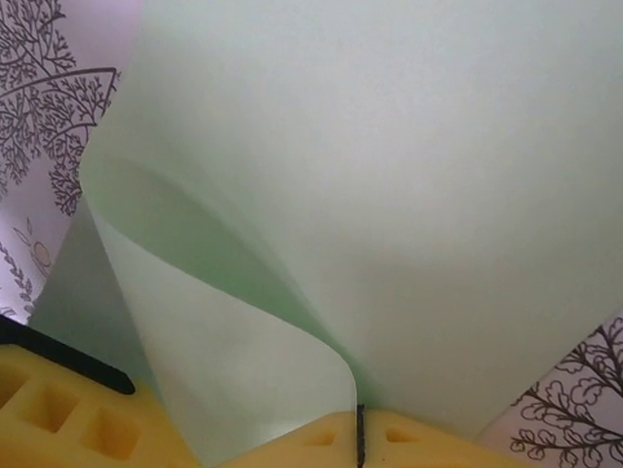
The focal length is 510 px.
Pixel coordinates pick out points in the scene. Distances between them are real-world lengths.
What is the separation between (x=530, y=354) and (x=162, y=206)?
7.6 centimetres

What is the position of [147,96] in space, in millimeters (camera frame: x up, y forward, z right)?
(27, 104, -32)

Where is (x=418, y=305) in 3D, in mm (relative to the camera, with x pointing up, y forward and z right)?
(-12, 82, 18)

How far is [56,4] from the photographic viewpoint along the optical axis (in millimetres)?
112

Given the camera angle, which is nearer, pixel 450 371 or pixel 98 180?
pixel 450 371

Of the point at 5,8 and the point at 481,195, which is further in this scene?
the point at 5,8

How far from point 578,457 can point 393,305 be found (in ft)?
0.12

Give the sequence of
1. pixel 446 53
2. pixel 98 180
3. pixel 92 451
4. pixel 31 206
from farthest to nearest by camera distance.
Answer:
pixel 31 206
pixel 98 180
pixel 92 451
pixel 446 53

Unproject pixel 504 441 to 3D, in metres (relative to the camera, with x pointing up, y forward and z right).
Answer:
(-0.034, 0.080, 0.032)

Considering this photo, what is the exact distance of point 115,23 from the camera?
103 millimetres

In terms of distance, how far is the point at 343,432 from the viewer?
79mm

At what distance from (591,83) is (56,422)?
109mm

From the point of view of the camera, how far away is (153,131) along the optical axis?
10.6 centimetres

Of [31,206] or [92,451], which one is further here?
[31,206]

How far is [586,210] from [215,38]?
2.61 inches

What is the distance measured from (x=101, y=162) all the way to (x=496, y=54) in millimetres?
88

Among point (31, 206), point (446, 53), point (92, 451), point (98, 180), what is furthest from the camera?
point (31, 206)

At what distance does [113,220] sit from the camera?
11.1 cm

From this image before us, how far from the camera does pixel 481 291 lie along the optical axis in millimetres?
75

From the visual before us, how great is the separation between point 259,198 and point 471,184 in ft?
0.13

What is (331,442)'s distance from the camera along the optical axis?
77 millimetres

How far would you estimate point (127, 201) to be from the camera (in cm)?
11.1

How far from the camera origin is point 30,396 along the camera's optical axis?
9.8 centimetres
